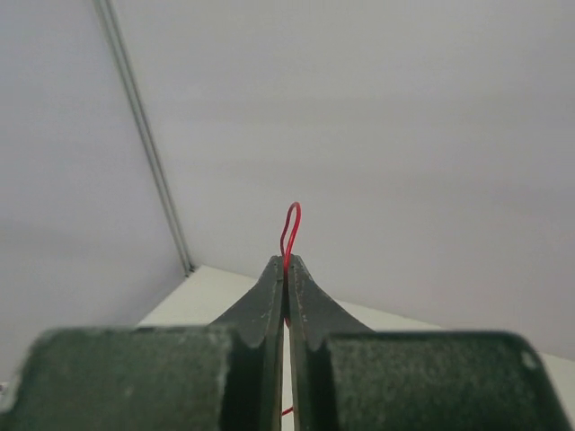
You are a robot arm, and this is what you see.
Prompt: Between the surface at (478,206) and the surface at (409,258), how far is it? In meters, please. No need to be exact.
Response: Straight line: 0.20 metres.

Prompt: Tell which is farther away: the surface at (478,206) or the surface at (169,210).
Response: That's the surface at (169,210).

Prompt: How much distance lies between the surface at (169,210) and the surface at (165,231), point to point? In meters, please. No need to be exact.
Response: 0.07 metres

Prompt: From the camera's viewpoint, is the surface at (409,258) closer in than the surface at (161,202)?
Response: Yes

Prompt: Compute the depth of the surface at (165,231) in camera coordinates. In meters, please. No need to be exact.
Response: Estimated at 1.15 metres.

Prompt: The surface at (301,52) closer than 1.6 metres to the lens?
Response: Yes

